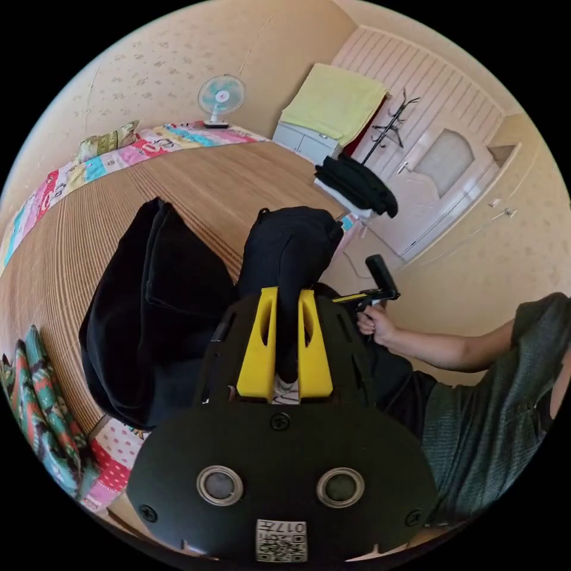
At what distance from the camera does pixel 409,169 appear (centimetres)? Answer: Somewhere near 159.8 centimetres.
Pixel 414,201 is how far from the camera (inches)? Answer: It's 71.5 inches away.
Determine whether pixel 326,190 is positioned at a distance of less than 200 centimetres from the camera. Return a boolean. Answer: True
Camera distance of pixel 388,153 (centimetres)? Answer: About 161.9 centimetres from the camera.
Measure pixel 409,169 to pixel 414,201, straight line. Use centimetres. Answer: Roughly 47.3 centimetres.
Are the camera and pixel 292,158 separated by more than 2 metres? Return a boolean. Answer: False
